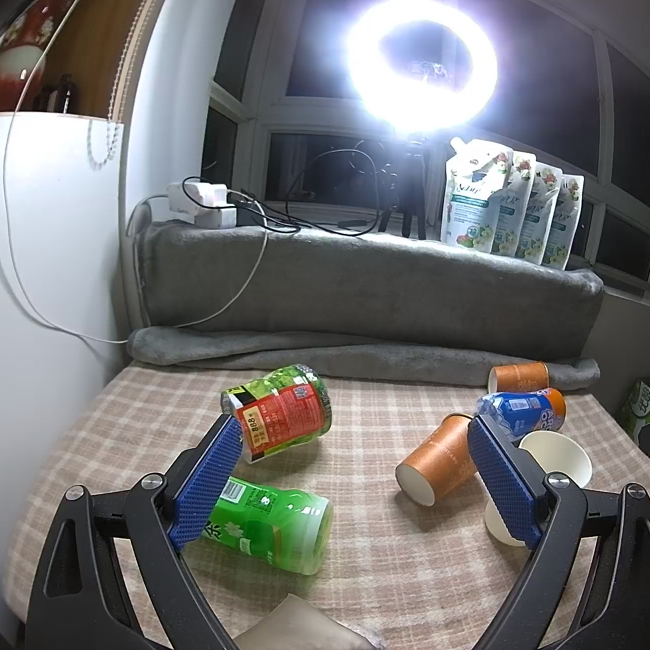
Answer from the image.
### Measured against the green tea bottle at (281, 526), does the orange paper cup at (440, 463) sit left or right in the frame?
Right.

### is the green tea bottle farther from the camera than the orange paper cup or closer? one word please
Closer.

